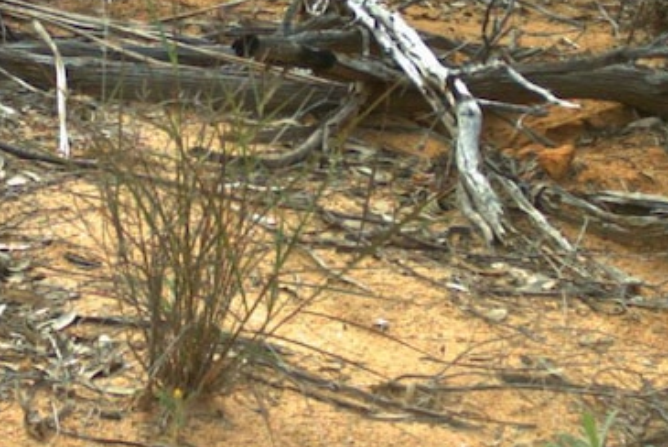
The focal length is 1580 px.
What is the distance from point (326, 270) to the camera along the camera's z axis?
5.63m

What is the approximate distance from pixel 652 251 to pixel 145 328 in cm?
254

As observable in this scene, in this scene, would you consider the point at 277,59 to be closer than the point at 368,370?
No

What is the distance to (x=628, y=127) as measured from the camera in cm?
732

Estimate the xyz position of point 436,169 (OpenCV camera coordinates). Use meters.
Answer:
(0.42, -0.22, 6.51)

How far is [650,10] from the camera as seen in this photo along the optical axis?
8.48m

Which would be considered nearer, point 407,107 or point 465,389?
point 465,389

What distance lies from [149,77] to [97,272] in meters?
1.34

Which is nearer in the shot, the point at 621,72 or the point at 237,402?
the point at 237,402

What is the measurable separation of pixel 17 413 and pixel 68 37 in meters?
2.70

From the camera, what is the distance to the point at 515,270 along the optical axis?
601cm

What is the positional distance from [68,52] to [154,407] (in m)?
2.39

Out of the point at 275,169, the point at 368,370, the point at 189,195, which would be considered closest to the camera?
the point at 189,195

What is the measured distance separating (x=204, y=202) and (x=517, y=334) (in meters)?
1.59

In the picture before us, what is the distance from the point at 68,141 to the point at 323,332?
4.56 ft

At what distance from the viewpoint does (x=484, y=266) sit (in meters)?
6.01

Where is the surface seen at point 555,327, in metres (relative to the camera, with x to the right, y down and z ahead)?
(0.80, 0.38, 5.68)

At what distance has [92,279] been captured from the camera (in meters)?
5.34

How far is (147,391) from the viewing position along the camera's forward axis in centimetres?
470

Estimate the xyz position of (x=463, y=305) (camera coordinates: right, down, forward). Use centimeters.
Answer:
(47, 30, 572)

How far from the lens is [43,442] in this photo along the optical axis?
451cm

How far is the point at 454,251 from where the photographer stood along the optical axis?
19.9ft

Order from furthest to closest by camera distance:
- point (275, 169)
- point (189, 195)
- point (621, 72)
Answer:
point (621, 72), point (275, 169), point (189, 195)
